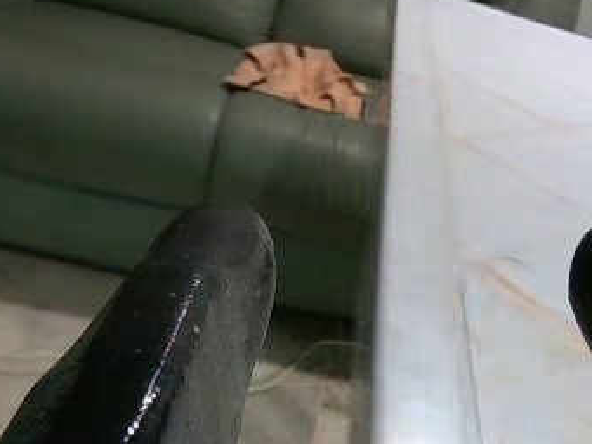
Is pixel (398, 307) more than 48 cm from where the picture was taken? No
Tell me the distance from the viewpoint to pixel (530, 144). (in centimeters) Roughly is fine. 49 cm
How far is pixel (420, 18) from pixel (459, 347), in centimeters? Roughly is fine. 53 cm
